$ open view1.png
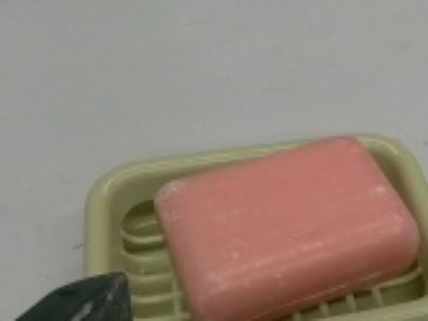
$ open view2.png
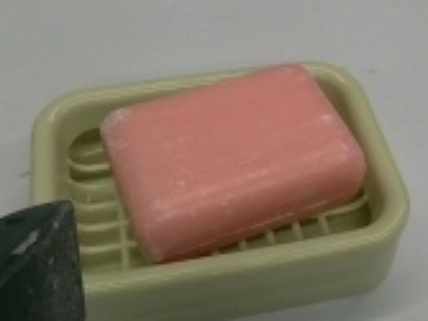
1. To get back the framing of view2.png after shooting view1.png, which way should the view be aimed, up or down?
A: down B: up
A
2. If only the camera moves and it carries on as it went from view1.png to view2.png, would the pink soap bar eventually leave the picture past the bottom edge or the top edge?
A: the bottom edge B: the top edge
B
